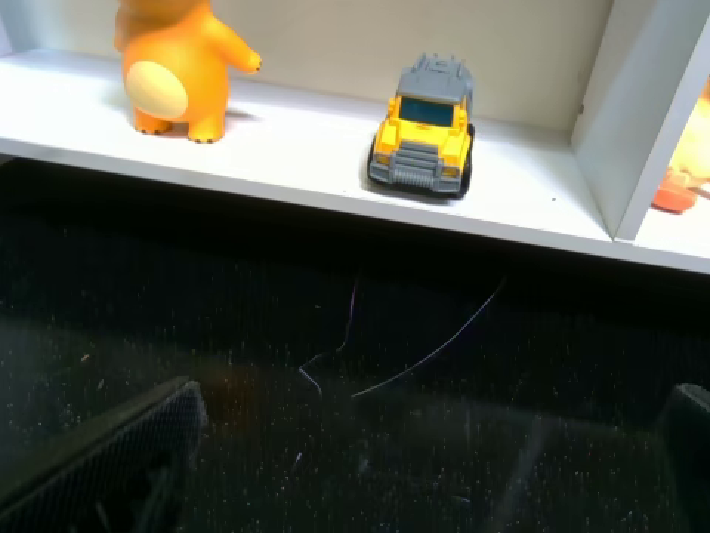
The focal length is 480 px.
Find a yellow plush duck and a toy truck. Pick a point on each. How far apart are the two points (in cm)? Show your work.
Yellow plush duck: at (698, 165), depth ≈ 33.3 cm
Toy truck: at (422, 147), depth ≈ 27.8 cm
Difference across the image ≈ 19.6 cm
Depth difference = 33.3 - 27.8 = 5.5 cm
Straight-line distance = √(difference across the image² + depth difference²) = √(19.6² + 5.5²) = 20.4 cm
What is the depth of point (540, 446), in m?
0.276
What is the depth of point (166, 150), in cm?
31.6
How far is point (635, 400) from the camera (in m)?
0.315
